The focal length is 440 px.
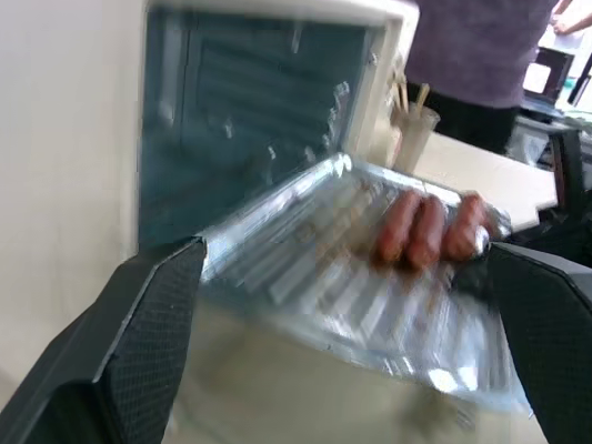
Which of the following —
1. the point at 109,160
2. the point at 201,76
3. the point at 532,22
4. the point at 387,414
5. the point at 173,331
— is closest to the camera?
the point at 173,331

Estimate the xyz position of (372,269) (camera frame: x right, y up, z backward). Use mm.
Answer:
(45, -27, -253)

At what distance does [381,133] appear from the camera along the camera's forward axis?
44.1 cm

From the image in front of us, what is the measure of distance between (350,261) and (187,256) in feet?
0.567

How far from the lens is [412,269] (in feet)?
0.854

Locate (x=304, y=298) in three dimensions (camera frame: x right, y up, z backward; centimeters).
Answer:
(0.4, -3.7, -21.0)

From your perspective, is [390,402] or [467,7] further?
[467,7]

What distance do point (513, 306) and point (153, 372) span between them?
0.230 feet

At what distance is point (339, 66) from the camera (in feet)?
1.261

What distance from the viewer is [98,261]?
5.81 inches

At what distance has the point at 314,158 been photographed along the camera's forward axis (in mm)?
400

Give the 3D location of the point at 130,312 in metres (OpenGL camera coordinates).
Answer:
(-0.025, -0.014, -0.067)

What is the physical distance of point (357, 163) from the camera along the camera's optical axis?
0.408m

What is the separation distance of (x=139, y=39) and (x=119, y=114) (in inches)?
0.84

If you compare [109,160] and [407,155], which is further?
[407,155]

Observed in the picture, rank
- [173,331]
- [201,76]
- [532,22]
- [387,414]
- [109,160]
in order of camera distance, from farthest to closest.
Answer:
[532,22], [201,76], [387,414], [109,160], [173,331]

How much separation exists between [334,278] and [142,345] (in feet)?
0.564

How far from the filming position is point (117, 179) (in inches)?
5.25

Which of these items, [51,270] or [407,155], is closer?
[51,270]

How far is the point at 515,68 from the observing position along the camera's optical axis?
0.949 m

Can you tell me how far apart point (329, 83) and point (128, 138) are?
11.36 inches

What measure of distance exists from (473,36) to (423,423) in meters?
0.941

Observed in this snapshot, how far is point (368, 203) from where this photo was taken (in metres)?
0.344
